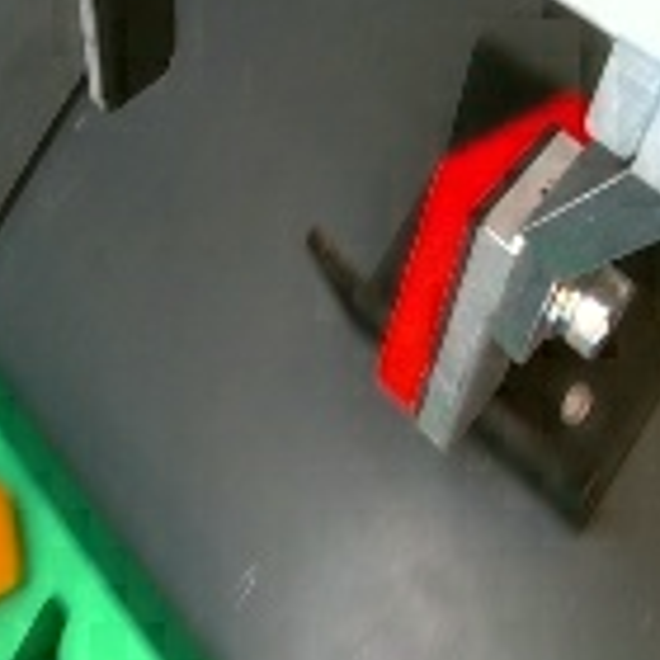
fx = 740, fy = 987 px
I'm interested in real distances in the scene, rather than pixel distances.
As the crow flies, pixel (x=256, y=233) to pixel (x=87, y=360) is 10.7cm.
The range from the camera to pixel (x=256, y=233) is 38.2cm.
Along the camera's viewing axis, pixel (x=176, y=275) is 38.9cm out.
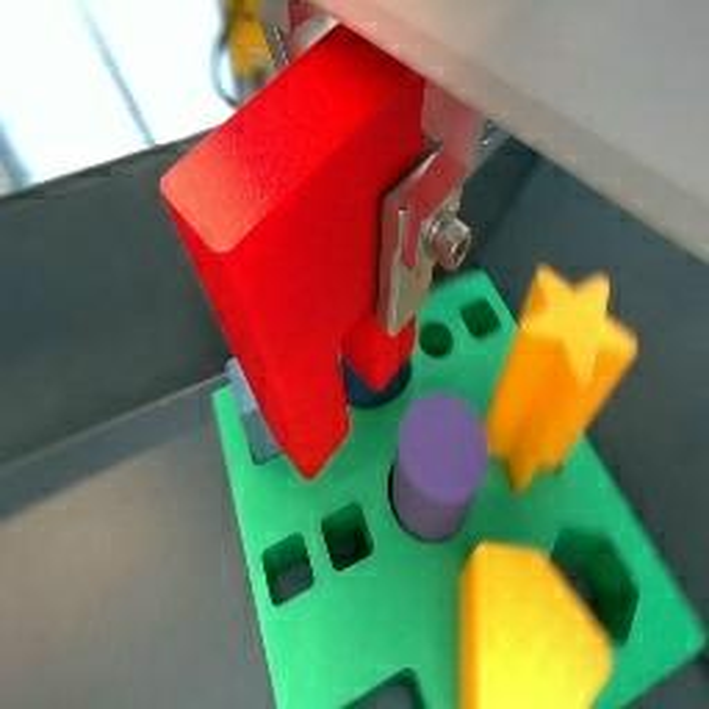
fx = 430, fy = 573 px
As the crow flies, pixel (x=26, y=433) to pixel (x=31, y=621) is 11.0cm.
The range from the camera to pixel (x=627, y=566) is 25.7cm.
Along the camera's viewing axis, pixel (x=616, y=574) is 26.6cm out.
